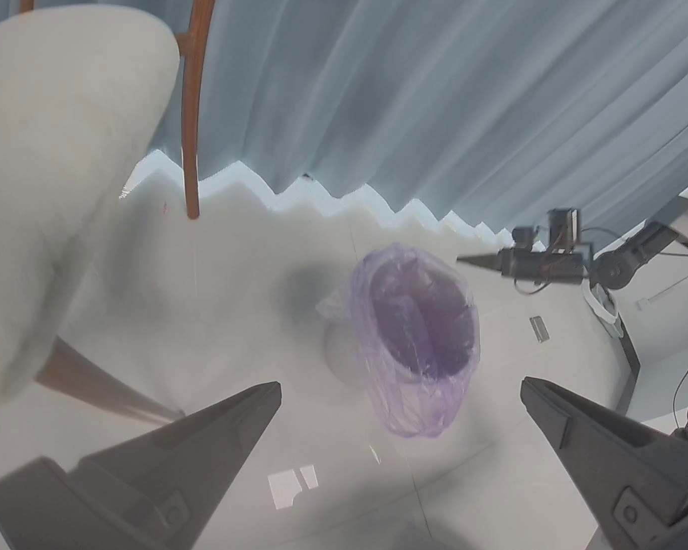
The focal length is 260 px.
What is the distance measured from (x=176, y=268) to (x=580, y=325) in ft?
5.93

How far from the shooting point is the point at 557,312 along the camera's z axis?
1043mm

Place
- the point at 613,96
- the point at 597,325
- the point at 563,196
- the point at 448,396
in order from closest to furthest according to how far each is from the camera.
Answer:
the point at 448,396 < the point at 613,96 < the point at 563,196 < the point at 597,325

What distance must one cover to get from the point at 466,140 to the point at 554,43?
31.4cm

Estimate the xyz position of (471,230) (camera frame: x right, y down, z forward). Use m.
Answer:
(0.547, -0.194, 1.027)

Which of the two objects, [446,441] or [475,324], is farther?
[446,441]

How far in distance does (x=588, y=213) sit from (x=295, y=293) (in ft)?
4.85

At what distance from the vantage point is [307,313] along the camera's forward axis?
1.878 ft

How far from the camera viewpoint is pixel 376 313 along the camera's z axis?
0.35m

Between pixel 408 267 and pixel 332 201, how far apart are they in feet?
1.35

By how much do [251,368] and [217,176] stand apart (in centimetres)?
47.7

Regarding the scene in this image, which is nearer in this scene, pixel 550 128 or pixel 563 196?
pixel 550 128

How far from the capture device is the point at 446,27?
31.7 cm

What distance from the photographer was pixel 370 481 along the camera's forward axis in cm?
43.6

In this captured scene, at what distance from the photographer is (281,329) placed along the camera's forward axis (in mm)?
533

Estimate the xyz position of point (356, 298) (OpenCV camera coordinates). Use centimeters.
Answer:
(1.7, 3.3, 35.8)

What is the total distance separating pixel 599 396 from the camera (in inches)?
34.45

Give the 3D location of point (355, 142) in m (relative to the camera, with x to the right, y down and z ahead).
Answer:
(0.018, -0.311, 0.570)

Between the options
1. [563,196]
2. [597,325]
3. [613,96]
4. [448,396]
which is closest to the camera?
[448,396]

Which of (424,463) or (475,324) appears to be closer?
(475,324)

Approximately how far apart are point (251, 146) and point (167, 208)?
24.5 centimetres

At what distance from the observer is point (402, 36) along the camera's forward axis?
0.37m

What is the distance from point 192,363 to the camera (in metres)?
0.44
